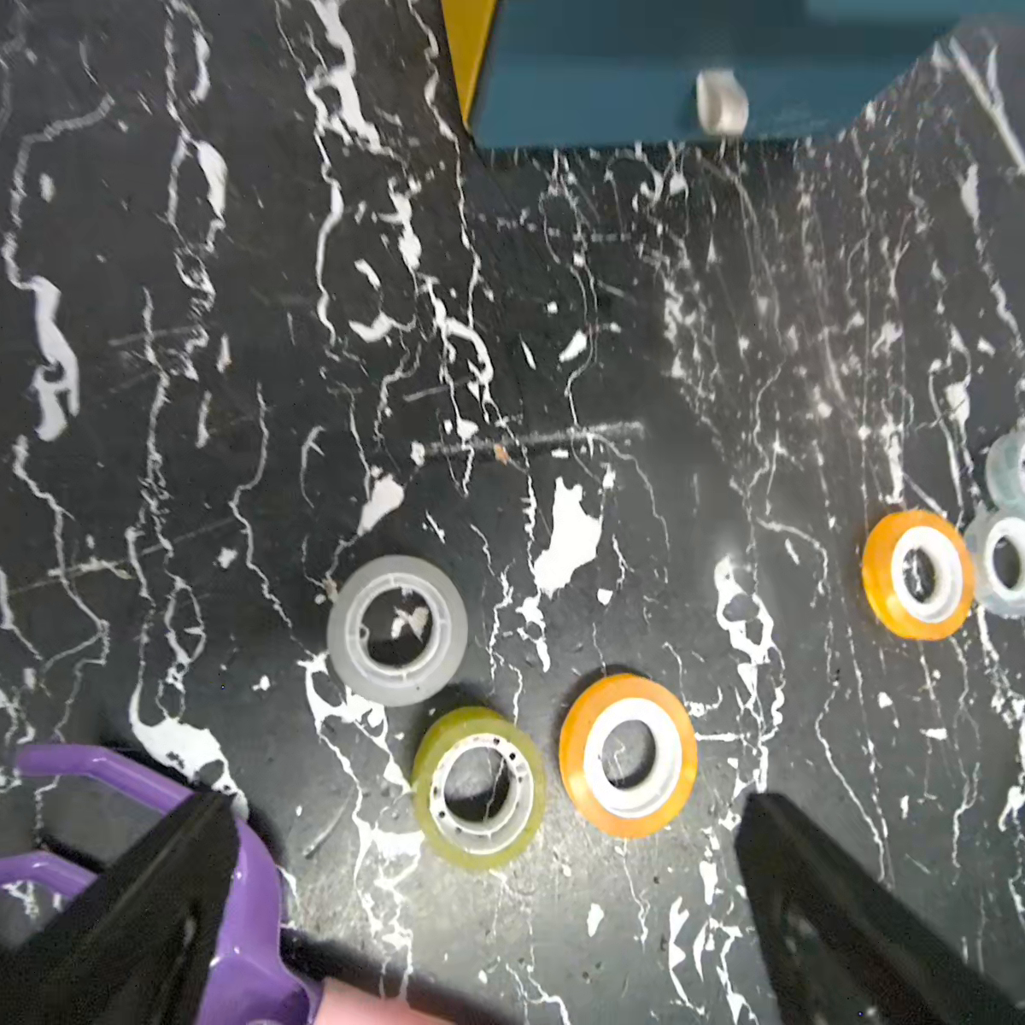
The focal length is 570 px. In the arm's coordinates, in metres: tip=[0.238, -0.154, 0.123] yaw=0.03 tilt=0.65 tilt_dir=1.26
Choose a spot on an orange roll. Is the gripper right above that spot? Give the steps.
Orange roll: pixel (631, 813)
Going straight down, the gripper lands at: (418, 709)
Gap right in the picture ≈ 0.081 m
Gap up in the picture ≈ -0.041 m
Picture right, in the arm's axes = (cos(yaw), sin(yaw)) = (cos(0.03), sin(0.03)) = (1.000, 0.030)
Picture up, in the arm's axes = (-sin(yaw), cos(yaw)) = (-0.030, 1.000)
Move = gap right × picture right + gap up × picture up = 0.081 × (1.000, 0.030) + (-0.041) × (-0.030, 1.000) = (0.082, -0.039) m
New position = tip + move = (0.238, -0.154) + (0.082, -0.039) = (0.320, -0.193) m
Length of the move = √(0.082² + (-0.039)²) = 0.091 m
Lined up (within 0.02 m)? 0.091 ≥ 0.02, so no
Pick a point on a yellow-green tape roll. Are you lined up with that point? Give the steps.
Yellow-green tape roll: pixel (477, 845)
Going straight down, the gripper lands at: (418, 709)
Gap right in the picture ≈ 0.022 m
Gap up in the picture ≈ -0.044 m
Picture right, in the arm's axes = (cos(yaw), sin(yaw)) = (cos(0.03), sin(0.03)) = (1.000, 0.030)
Picture up, in the arm's axes = (-sin(yaw), cos(yaw)) = (-0.030, 1.000)
Move = gap right × picture right + gap up × picture up = 0.022 × (1.000, 0.030) + (-0.044) × (-0.030, 1.000) = (0.023, -0.043) m
New position = tip + move = (0.238, -0.154) + (0.023, -0.043) = (0.261, -0.197) m
Length of the move = √(0.023² + (-0.043)²) = 0.049 m
Lined up (within 0.02 m)? 0.049 ≥ 0.02, so no
